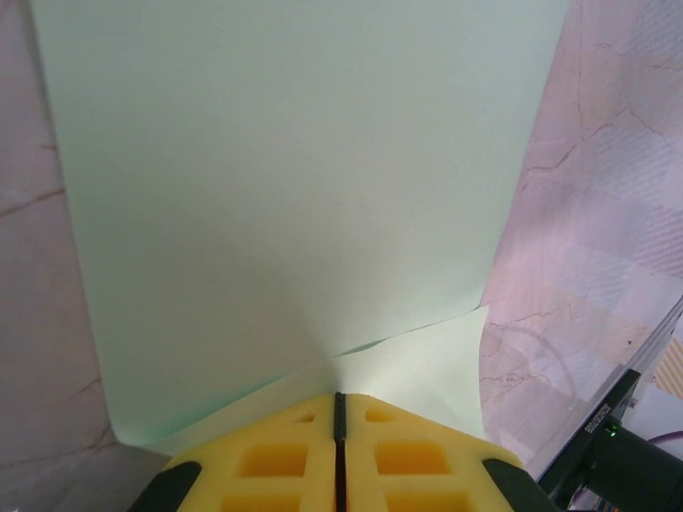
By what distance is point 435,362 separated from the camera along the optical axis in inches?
4.68

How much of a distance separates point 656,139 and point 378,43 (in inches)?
7.22

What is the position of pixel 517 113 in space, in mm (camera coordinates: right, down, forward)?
(44, -35, 100)

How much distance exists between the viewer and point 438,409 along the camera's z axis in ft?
0.43

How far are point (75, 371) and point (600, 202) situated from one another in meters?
0.18

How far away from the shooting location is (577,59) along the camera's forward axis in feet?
0.36

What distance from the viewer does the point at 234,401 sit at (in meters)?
0.07

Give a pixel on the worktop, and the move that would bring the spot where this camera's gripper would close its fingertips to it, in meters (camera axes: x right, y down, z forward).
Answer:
(598,213), offset (0.106, -0.053, 0.076)

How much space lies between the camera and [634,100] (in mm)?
150

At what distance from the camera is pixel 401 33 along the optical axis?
0.223 feet

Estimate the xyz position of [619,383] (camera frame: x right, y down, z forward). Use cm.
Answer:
(27.2, 12.1, 39.7)

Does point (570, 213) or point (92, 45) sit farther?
point (570, 213)

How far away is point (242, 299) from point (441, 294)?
0.192 ft

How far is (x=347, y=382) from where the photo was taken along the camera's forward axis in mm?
93

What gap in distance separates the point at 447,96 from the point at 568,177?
7.7cm

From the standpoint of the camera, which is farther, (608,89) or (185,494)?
(608,89)

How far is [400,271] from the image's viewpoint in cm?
9.2

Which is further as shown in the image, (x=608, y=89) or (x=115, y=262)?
(x=608, y=89)
